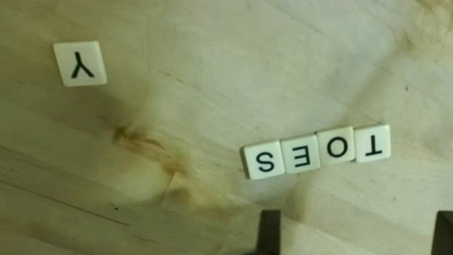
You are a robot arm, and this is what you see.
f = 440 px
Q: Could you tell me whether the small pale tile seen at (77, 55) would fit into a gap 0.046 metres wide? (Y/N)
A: Y
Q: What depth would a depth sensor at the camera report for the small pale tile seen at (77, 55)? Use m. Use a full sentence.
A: The distance between the lens and the small pale tile seen at (77, 55) is 0.192 metres.
